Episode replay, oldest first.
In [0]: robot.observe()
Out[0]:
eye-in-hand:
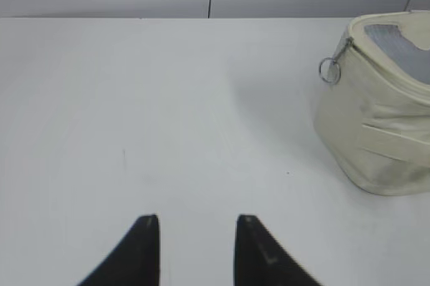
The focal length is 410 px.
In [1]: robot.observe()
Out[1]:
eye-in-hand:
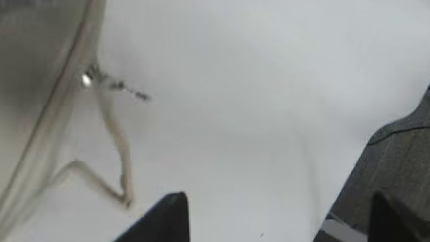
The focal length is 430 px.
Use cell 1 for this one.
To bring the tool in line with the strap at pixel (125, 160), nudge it left.
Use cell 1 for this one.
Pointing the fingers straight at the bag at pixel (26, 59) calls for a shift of 87 millimeters to the left and 37 millimeters up.
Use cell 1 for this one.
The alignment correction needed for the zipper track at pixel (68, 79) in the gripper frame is 75 millimeters to the left and 29 millimeters up.
